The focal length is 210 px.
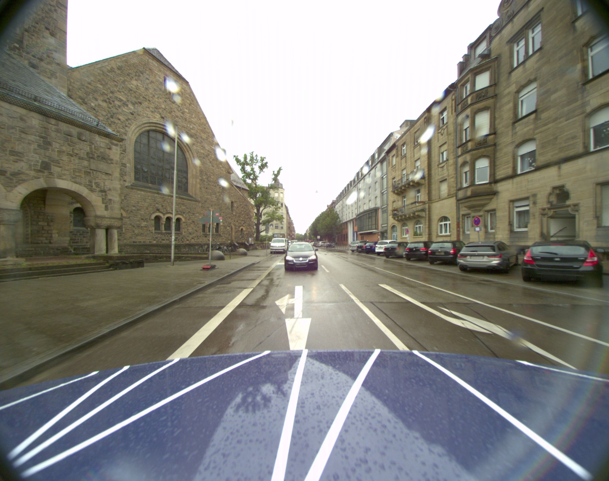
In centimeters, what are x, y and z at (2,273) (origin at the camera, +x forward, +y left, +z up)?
(764, 1083, -107)

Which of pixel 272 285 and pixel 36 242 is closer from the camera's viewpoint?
pixel 272 285

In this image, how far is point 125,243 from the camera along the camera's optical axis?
17.4m

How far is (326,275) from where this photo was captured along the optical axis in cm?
977

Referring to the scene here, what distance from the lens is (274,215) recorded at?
54467 mm

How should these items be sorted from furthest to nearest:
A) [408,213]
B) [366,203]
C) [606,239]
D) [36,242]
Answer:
[366,203] → [408,213] → [36,242] → [606,239]

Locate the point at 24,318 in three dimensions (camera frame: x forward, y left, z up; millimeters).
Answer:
(4349, 5726, -1545)

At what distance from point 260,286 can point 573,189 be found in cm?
1663

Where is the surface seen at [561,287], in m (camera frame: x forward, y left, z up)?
(7.12, -8.51, -1.48)

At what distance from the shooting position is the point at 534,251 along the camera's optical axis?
7454mm

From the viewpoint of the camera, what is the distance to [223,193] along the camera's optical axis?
27.3 meters

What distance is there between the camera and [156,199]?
1969cm

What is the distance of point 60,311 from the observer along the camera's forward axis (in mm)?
4711

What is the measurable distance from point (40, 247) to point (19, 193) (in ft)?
19.9

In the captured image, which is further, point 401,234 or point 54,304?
point 401,234

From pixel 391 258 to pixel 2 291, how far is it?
21.0 metres

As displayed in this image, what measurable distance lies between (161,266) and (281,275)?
719 centimetres

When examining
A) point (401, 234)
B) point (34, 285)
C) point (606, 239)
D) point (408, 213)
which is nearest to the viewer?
point (34, 285)

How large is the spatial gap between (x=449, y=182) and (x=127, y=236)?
2901 cm

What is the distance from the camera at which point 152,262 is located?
12.6 metres

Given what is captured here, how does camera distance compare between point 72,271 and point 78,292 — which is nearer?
point 78,292

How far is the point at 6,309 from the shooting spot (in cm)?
484

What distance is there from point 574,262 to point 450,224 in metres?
15.7
